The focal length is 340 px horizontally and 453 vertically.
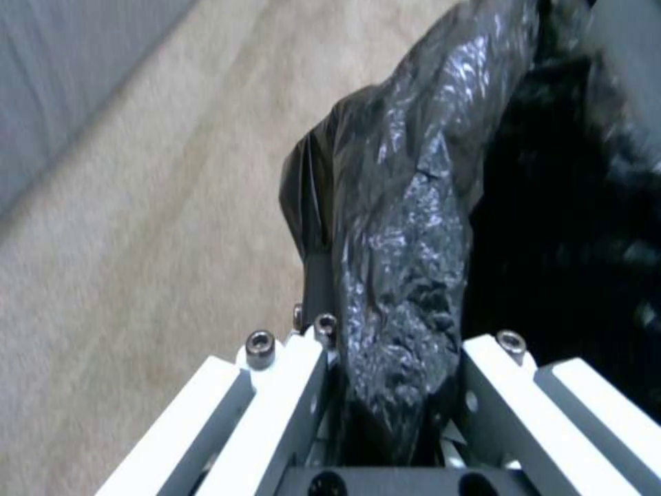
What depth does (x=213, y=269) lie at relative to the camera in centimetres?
46.9

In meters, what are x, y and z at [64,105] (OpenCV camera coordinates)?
(-0.358, -0.144, 0.451)

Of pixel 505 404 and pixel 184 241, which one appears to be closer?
pixel 505 404

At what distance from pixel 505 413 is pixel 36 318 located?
1.614ft

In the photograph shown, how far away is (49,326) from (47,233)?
10.1cm

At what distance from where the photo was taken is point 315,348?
88 mm

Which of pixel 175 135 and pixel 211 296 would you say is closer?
pixel 211 296

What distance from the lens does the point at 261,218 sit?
1.730ft

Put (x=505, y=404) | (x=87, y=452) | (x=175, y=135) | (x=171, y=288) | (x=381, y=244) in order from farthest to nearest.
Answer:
(x=175, y=135) → (x=171, y=288) → (x=87, y=452) → (x=381, y=244) → (x=505, y=404)

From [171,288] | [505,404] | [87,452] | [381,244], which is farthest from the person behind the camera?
[171,288]

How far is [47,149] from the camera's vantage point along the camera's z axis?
44.2cm

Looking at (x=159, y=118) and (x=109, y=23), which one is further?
(x=159, y=118)

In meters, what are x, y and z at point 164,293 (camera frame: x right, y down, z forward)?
(-0.214, 0.044, 0.437)

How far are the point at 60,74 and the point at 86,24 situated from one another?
0.210 feet

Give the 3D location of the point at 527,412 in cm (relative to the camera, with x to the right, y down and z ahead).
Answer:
(4.0, 2.5, 6.8)

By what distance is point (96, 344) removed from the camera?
391 millimetres

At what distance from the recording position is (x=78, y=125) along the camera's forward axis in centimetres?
48.4

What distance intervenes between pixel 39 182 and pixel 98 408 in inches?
9.93

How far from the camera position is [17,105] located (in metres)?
0.386

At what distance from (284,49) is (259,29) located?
68 mm

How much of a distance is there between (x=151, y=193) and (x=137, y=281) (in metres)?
0.112

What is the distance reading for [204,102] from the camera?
0.602 meters

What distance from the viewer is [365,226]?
9.5 cm
